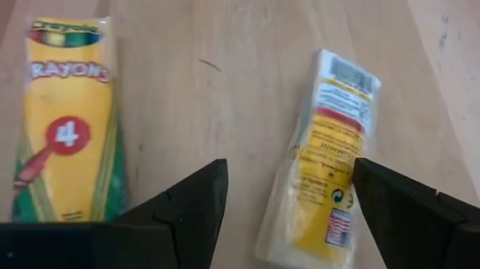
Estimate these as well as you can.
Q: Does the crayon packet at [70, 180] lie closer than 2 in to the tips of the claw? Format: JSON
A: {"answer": false}
